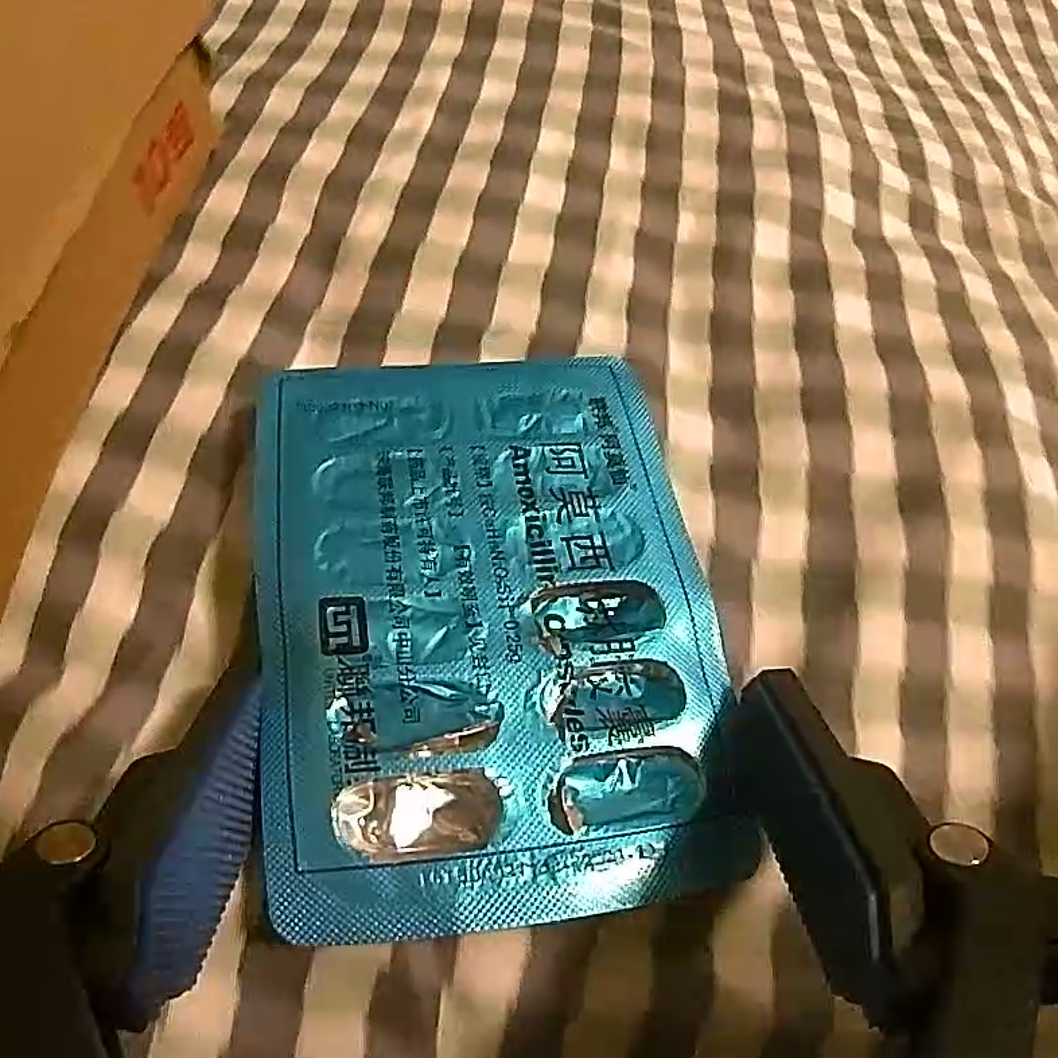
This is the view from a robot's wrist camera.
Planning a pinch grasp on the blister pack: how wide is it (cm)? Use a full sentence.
The estimated width of the blister pack is 6.5 centimetres.

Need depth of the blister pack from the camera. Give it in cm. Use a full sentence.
From where the picture was taken, the blister pack is about 11.6 centimetres away.

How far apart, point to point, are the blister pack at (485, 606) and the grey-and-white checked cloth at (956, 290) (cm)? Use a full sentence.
The blister pack at (485, 606) and the grey-and-white checked cloth at (956, 290) are 14.3 centimetres apart.

